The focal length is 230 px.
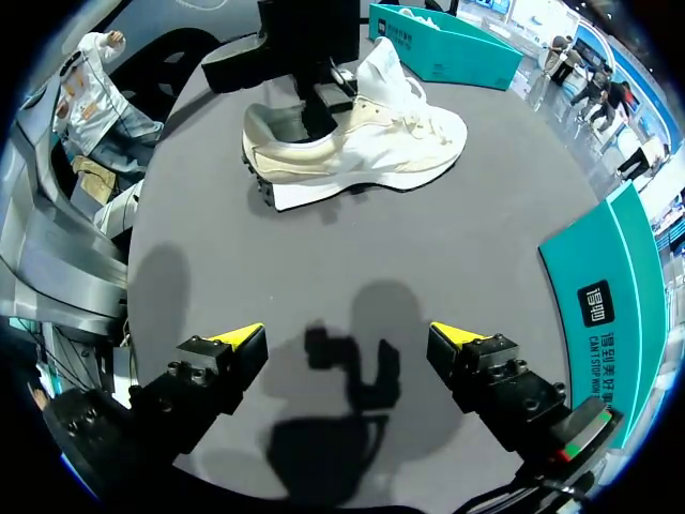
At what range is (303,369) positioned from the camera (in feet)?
0.653

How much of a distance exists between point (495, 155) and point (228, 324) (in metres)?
0.457

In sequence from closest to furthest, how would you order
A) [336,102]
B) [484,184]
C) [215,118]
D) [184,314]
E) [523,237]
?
1. [336,102]
2. [184,314]
3. [523,237]
4. [484,184]
5. [215,118]

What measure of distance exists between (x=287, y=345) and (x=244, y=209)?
0.173 metres

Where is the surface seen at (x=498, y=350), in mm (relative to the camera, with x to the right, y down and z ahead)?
(58, 40, 66)

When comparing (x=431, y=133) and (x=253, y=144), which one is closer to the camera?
(x=253, y=144)

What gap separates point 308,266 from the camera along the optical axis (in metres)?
0.238

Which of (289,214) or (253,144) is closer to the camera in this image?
(253,144)

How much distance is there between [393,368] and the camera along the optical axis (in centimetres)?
19.9

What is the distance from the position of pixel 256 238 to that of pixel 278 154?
0.341ft

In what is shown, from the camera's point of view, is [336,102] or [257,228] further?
[257,228]

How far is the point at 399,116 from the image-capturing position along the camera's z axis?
194 mm

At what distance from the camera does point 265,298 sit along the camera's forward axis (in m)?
0.226

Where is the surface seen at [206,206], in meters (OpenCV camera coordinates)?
(-0.197, -0.057, 0.269)

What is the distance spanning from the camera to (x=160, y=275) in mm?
231

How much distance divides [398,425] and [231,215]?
312mm

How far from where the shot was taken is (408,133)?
216 mm

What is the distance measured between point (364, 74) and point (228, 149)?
0.259 m

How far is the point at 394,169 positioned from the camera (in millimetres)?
244

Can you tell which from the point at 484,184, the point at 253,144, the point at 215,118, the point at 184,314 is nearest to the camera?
the point at 253,144

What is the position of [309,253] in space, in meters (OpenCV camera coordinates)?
(-0.041, 0.007, 0.244)

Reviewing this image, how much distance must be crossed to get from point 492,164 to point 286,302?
361 mm

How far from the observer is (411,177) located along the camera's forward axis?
0.257 metres
